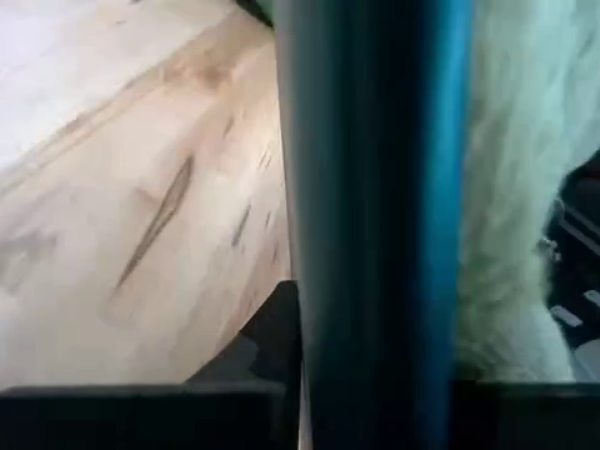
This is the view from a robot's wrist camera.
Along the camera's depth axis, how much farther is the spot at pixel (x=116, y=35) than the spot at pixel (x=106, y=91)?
3.7cm

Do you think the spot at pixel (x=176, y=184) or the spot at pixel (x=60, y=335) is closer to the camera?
The spot at pixel (x=60, y=335)

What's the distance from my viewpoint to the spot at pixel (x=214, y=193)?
23.8cm

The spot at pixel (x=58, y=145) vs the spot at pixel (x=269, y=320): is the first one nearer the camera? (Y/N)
N

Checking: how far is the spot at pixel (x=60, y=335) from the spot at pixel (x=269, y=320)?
11.4cm

